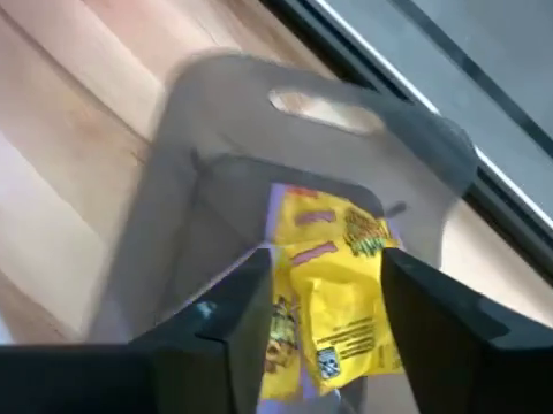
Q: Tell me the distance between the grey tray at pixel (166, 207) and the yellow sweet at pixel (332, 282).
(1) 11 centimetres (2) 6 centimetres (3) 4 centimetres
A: (1)
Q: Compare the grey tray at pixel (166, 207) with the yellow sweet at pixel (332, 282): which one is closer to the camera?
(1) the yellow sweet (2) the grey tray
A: (1)
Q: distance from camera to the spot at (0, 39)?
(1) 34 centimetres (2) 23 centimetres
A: (2)
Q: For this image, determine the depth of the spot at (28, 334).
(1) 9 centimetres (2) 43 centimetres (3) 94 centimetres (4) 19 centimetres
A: (4)
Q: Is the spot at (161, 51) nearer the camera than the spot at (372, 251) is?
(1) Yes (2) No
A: (2)
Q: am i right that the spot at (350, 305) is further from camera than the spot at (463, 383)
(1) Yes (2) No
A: (1)
